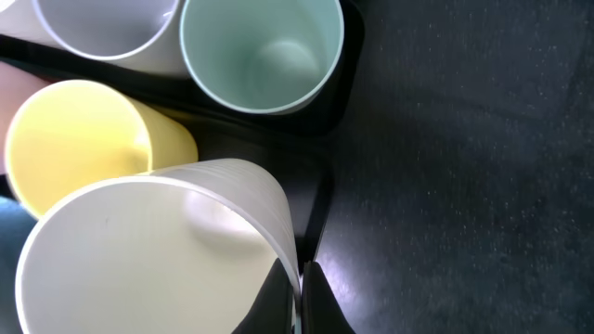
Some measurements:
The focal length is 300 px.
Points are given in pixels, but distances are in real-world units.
Point x=216, y=312 and point x=569, y=89 are 25.7 cm apart.
Depth comparison of point x=566, y=314 and point x=216, y=312: the farther is point x=566, y=314.
The depth at point x=534, y=84 is 20.6 cm.
The distance from the camera to point x=201, y=160 is 22.3 cm.
The range from the camera to point x=569, y=89 is 20.4 cm.
